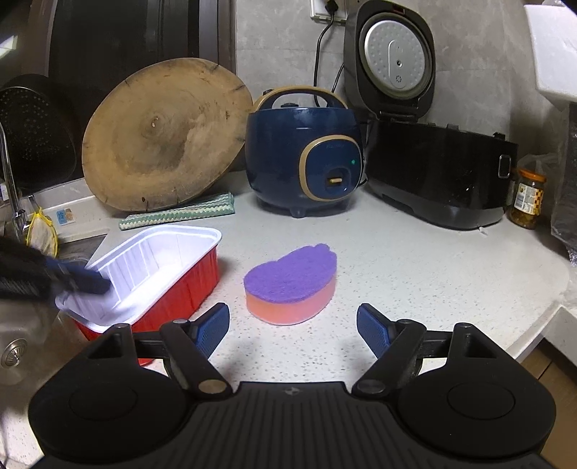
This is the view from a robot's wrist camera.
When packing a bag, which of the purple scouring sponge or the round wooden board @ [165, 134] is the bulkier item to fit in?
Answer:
the round wooden board
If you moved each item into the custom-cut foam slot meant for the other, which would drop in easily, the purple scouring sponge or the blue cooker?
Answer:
the purple scouring sponge
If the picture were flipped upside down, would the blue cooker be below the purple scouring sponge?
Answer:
yes
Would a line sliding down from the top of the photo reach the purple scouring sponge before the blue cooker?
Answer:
no
